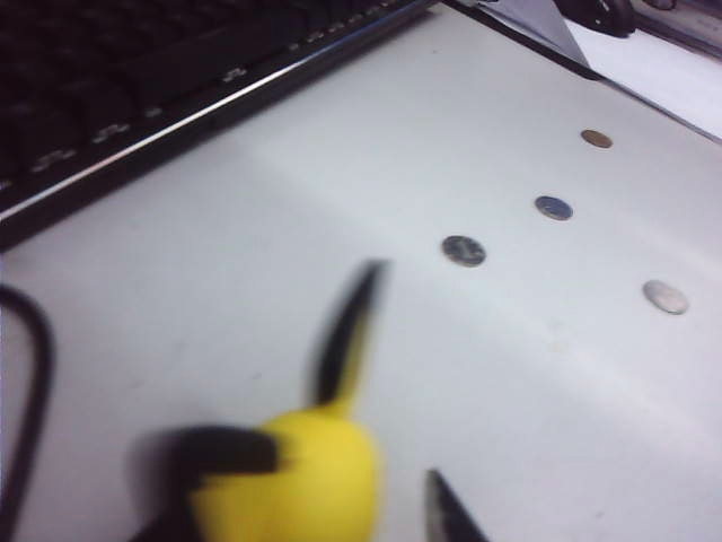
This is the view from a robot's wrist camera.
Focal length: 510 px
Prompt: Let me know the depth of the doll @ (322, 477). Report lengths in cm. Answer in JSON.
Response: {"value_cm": 7.5}

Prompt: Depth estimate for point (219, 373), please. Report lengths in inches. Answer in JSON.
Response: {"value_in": 5.7}

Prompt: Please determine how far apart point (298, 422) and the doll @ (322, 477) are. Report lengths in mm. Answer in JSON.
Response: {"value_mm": 10}

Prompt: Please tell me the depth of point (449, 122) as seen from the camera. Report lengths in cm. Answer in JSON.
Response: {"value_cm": 29.7}

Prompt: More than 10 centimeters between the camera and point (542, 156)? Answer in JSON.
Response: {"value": true}

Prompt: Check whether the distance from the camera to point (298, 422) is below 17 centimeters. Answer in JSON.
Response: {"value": true}

